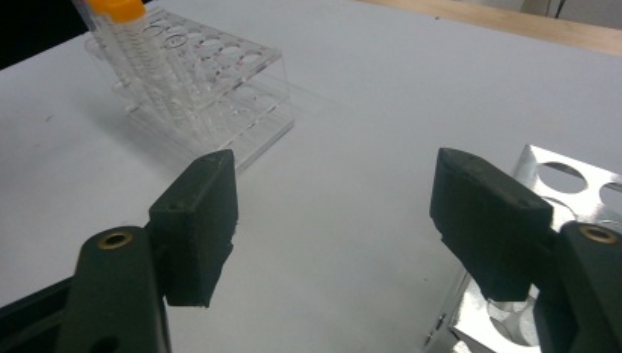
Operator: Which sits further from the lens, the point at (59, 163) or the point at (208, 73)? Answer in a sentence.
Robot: The point at (59, 163) lies farther out.
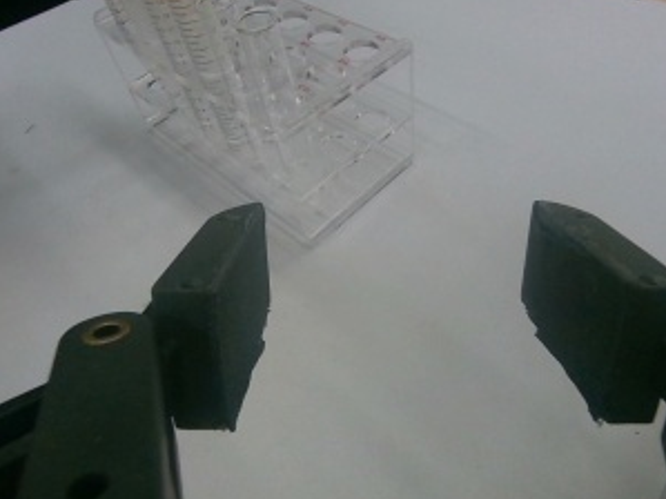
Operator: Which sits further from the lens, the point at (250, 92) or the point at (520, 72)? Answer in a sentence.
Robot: The point at (520, 72) lies farther out.
